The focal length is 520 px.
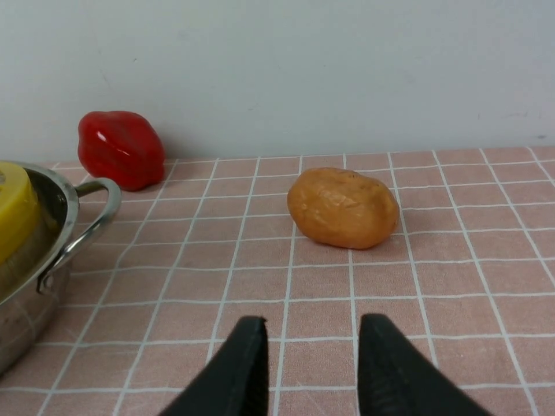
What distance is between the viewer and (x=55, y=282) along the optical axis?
34.6cm

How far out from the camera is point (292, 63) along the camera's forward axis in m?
0.53

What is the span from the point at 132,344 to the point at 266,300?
0.10 meters

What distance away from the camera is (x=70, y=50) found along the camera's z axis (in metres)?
0.55

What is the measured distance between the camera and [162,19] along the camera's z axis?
51.8 cm

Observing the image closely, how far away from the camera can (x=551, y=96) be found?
0.52m

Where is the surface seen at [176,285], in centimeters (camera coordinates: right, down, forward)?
(-7.7, 5.9, 40.2)

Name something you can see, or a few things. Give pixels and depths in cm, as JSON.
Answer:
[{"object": "potato", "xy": [343, 206], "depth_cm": 38.9}]

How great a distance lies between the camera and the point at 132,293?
398 mm

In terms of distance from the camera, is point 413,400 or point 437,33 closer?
point 413,400

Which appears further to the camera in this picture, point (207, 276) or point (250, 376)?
point (207, 276)

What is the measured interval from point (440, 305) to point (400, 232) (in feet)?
0.30

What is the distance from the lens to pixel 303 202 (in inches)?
16.04

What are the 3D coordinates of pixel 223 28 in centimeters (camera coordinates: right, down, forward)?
(-5.2, -17.5, 51.8)

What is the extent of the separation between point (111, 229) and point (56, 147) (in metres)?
0.20

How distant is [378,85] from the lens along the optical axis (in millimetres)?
535

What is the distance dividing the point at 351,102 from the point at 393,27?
85 mm
